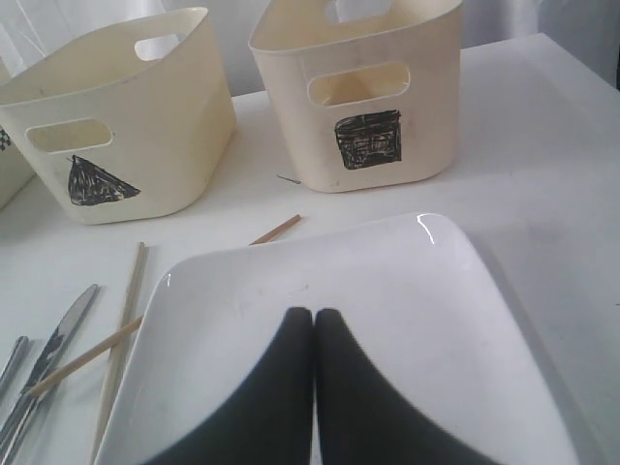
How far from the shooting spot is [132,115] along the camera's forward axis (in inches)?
14.75

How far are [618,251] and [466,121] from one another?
207 millimetres

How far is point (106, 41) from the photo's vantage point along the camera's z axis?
54.2 cm

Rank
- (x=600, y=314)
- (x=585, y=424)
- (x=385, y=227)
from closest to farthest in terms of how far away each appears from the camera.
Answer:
(x=585, y=424) < (x=600, y=314) < (x=385, y=227)

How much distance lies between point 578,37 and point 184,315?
20.72 inches

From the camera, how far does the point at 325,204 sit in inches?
16.22

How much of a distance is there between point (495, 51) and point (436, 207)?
309 mm

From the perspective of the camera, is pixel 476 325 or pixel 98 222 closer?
pixel 476 325

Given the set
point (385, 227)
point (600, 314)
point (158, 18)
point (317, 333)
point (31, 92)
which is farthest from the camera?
point (158, 18)

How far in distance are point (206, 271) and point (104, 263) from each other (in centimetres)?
13.1

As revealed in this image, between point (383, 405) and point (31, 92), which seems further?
point (31, 92)

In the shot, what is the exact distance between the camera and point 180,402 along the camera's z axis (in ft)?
0.927

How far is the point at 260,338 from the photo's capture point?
30.6cm

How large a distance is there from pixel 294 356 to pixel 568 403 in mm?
197

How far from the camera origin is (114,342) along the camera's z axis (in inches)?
13.09

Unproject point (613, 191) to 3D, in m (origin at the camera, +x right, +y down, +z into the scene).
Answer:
(0.212, -0.016, 0.335)

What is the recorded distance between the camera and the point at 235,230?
0.416 metres

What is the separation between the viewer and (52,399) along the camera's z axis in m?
0.313

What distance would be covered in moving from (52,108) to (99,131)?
46 mm

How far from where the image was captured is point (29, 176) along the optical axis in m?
0.604

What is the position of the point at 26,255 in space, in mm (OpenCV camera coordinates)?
(-277, 40, 473)

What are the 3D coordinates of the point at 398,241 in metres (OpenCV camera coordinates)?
(0.063, 0.019, 0.335)

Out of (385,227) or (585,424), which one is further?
(385,227)
